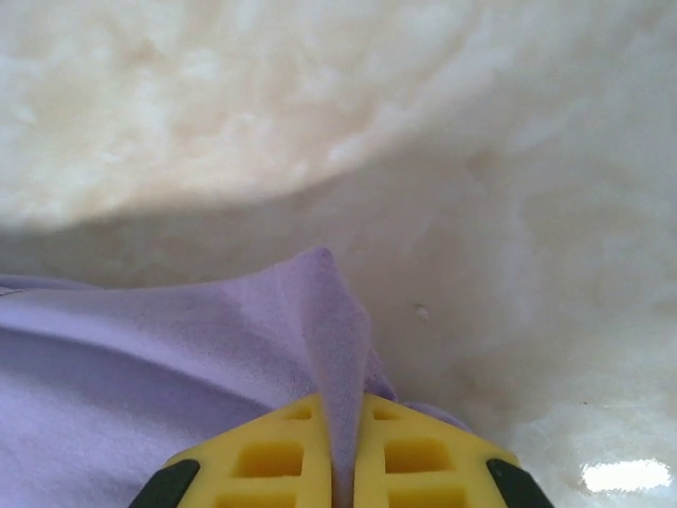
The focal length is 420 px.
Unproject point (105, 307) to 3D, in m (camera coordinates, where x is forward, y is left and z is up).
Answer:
(0.168, 0.095, -0.020)

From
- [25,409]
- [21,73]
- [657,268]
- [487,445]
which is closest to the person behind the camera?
[487,445]

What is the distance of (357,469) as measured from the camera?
6.2cm

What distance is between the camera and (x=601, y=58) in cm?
13.6

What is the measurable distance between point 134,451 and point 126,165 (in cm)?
13.1

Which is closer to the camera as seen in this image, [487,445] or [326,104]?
[487,445]

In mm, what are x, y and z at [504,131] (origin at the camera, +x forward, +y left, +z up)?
(146, -58, 45)

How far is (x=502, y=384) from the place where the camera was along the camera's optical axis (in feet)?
0.480

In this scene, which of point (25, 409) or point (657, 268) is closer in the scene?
point (657, 268)

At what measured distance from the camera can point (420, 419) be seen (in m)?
0.077

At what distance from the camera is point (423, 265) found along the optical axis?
155 mm

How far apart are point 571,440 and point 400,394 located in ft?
0.195

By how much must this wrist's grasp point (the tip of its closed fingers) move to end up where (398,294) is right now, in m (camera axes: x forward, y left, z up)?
(0.065, -0.022, 0.022)

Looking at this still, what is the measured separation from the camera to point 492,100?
0.482ft

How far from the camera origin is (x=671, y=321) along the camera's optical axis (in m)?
0.130

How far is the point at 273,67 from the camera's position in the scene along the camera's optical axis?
0.578ft

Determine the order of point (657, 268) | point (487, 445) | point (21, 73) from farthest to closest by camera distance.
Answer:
point (21, 73), point (657, 268), point (487, 445)

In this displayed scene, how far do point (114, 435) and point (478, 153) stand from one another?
0.173m

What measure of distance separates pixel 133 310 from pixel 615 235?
0.584 ft

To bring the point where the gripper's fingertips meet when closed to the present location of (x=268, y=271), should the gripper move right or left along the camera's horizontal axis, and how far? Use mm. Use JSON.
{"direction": "left", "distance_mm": 28}

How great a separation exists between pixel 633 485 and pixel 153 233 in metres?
0.212

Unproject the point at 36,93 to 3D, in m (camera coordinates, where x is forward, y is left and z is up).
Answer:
(0.225, 0.165, 0.090)

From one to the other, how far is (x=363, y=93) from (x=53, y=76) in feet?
0.576

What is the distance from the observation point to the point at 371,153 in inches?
6.37

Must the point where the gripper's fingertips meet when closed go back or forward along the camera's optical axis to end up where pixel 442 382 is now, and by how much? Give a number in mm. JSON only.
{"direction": "forward", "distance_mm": 60}

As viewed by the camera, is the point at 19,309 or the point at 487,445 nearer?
the point at 487,445

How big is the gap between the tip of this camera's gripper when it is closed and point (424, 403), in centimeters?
7.2
